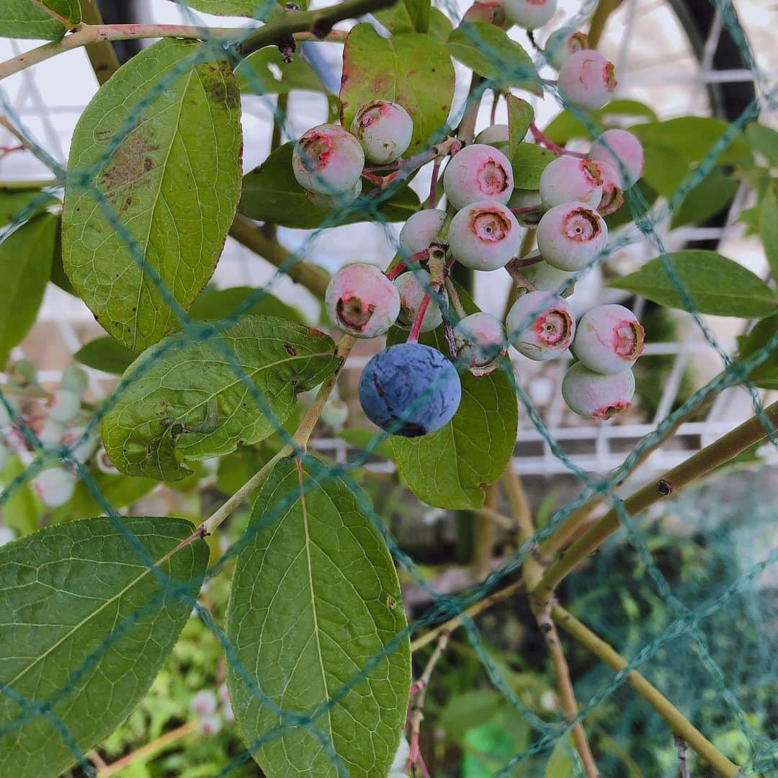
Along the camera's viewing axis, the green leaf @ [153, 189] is 19 centimetres out.
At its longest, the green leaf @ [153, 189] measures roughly 5 centimetres.
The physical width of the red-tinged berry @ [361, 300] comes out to 1 centimetre.
